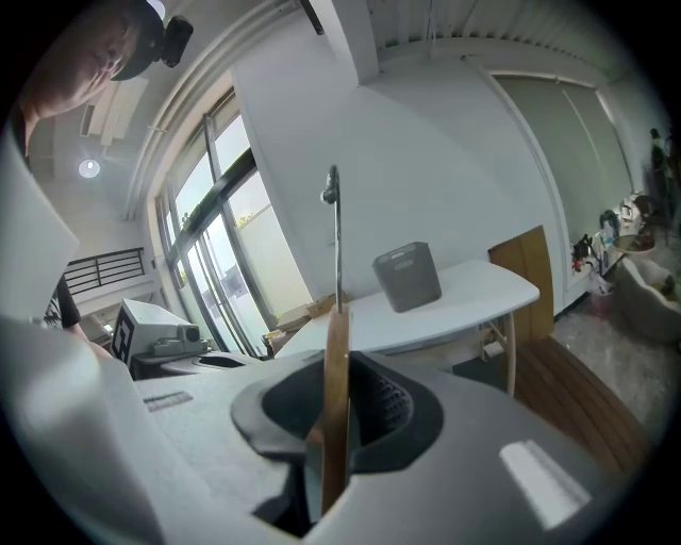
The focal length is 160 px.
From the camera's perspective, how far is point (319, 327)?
37.18 inches

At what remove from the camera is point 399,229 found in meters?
1.093

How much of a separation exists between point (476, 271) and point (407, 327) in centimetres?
48.5

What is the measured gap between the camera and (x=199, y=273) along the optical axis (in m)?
2.307

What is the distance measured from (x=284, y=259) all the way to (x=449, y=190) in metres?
1.691

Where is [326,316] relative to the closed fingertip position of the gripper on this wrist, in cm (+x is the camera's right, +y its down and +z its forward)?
(-9.7, 26.1, 98.3)

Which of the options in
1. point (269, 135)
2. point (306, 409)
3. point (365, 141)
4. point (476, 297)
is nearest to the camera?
point (306, 409)

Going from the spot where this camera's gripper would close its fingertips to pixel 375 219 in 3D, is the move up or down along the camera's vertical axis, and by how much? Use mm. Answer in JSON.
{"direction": "up", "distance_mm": 429}

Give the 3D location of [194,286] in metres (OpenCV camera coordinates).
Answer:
(-2.761, 0.289, 2.398)

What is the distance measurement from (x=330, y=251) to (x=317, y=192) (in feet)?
1.609

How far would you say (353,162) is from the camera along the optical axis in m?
1.080

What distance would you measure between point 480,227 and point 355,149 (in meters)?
1.089

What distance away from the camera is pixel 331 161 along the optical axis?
1.119 m

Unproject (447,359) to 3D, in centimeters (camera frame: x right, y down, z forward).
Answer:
(77.9, 64.4, 96.8)

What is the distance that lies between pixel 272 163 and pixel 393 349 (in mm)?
1670

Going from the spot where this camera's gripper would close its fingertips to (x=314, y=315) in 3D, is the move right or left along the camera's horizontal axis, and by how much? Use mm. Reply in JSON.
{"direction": "left", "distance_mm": 189}

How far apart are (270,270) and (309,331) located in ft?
3.884

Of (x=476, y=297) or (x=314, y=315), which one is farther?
(x=314, y=315)

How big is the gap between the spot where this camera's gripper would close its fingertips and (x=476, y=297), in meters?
0.627

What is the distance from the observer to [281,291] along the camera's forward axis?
186.7cm

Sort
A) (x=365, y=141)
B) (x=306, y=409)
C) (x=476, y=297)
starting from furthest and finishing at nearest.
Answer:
1. (x=365, y=141)
2. (x=476, y=297)
3. (x=306, y=409)

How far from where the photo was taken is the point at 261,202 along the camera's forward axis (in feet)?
5.717

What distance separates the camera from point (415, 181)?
3.270 ft

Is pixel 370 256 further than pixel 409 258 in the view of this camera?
Yes

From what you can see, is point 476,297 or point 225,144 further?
point 225,144

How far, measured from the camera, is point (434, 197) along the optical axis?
3.225 ft

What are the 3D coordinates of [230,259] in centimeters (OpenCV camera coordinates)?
(-156.4, -17.4, 201.0)
